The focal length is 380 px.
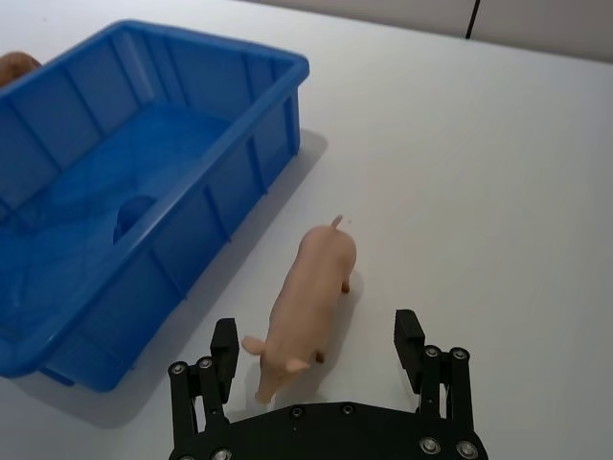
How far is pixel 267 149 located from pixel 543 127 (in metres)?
0.231

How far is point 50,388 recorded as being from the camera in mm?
197

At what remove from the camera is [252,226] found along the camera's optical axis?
10.18 inches

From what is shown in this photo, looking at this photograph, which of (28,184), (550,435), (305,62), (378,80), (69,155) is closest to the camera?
(550,435)

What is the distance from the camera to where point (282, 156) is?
282 mm

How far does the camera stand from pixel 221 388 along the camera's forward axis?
0.465 ft

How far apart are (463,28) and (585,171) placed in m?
0.220

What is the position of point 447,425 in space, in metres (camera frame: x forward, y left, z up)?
(0.105, -0.040, -0.055)

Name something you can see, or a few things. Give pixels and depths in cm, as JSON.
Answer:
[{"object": "pink pig doll", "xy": [308, 287], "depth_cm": 17.5}, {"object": "blue box", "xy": [288, 66], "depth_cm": 25.8}]

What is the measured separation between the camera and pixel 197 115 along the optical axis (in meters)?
0.335

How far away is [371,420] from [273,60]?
9.22 inches

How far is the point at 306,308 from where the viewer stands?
170mm

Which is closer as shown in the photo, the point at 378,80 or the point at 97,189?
the point at 97,189

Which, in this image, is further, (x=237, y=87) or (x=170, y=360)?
(x=237, y=87)

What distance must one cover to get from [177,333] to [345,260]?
0.342 feet

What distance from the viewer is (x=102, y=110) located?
0.310 meters

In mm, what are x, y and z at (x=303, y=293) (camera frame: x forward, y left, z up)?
(174, 1, -29)

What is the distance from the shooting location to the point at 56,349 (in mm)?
141
